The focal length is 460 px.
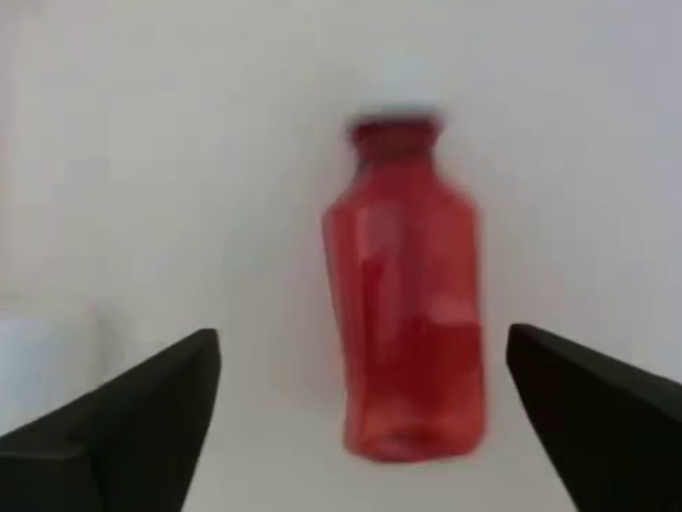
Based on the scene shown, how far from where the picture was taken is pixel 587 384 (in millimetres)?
81

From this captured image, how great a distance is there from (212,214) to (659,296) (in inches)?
6.19

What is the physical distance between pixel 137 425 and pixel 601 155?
0.164 m

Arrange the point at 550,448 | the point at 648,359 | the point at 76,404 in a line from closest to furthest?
1. the point at 76,404
2. the point at 550,448
3. the point at 648,359

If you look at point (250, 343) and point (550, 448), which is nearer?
point (550, 448)

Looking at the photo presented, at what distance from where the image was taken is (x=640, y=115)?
16.2cm

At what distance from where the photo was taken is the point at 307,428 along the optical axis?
0.532ft

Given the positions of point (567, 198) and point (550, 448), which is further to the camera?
point (567, 198)

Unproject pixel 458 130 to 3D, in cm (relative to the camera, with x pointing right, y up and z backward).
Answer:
(4.1, 4.4, -16.4)

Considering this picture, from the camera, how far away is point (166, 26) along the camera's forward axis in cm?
17.2

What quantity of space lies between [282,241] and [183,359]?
0.084 meters

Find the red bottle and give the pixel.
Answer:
[411, 290]

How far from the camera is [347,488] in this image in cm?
16.1

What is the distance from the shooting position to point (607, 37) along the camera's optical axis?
0.538 feet

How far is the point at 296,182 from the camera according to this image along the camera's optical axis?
16.6 centimetres

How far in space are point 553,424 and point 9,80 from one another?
0.709 feet

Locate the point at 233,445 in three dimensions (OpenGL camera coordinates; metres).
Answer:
(-0.039, -0.069, -0.164)

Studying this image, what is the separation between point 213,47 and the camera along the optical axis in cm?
17.0
